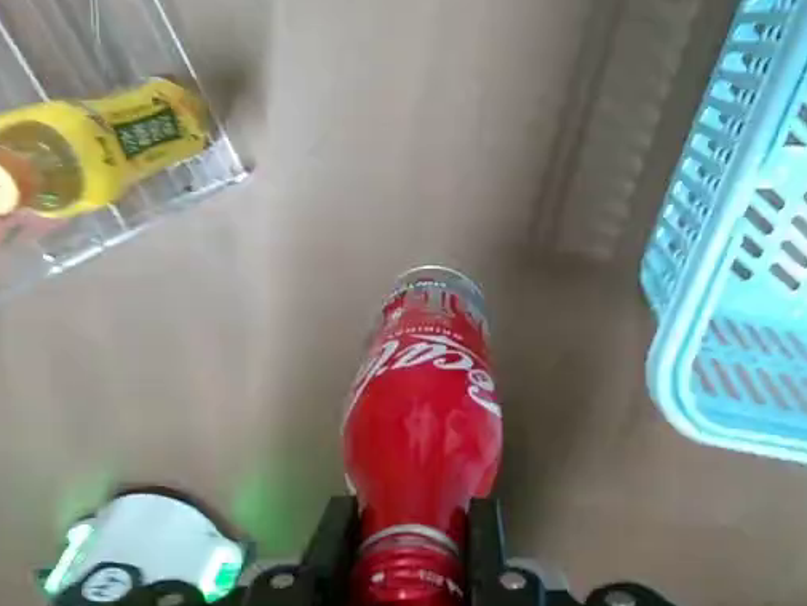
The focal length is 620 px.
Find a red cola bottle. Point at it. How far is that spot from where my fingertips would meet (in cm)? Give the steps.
Where the fingertips would meet: pixel (415, 529), depth ≈ 15.6 cm
Red cola bottle: pixel (422, 424), depth ≈ 16.9 cm
Forward = object depth - fingertip depth = 16.9 - 15.6 = 1.3 cm
Right of the fingertips ≈ 0.1 cm
Down from the fingertips ≈ -2.5 cm
Distance = sqrt(forward^2 + right^2 + down^2) = sqrt(1.3^2 + 0.1^2 + (-2.5)^2) = 2.8 cm
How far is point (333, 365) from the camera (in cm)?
59.9
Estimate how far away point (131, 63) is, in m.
0.48
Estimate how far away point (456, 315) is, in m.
0.23
